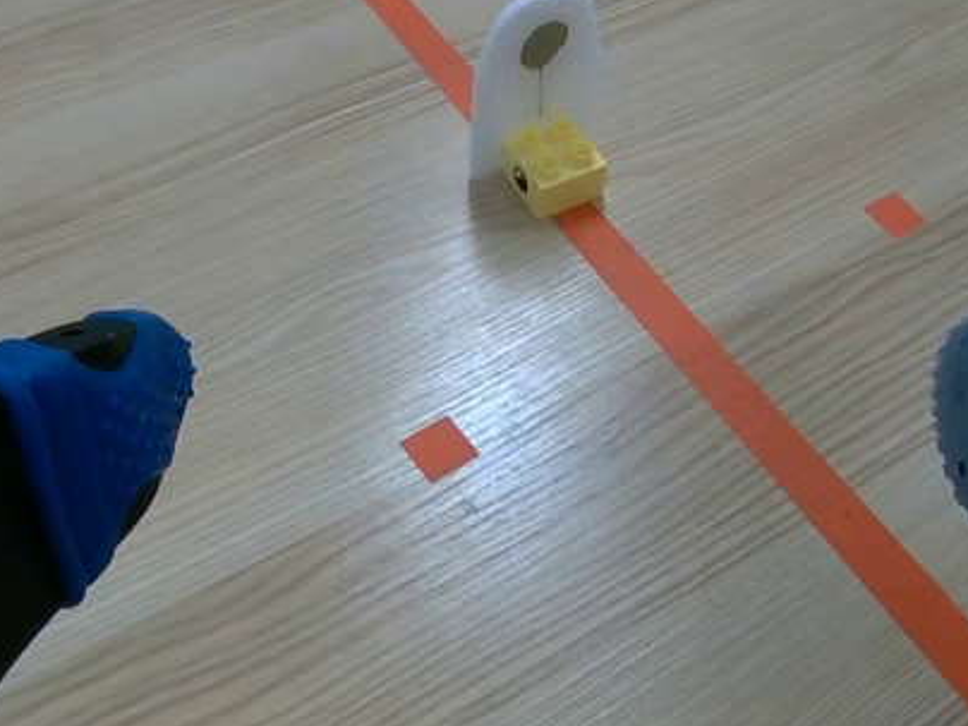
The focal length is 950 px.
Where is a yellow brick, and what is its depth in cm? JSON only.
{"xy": [554, 164], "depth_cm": 38.0}
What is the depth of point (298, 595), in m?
0.296
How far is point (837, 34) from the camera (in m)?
0.466
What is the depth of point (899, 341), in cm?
35.6
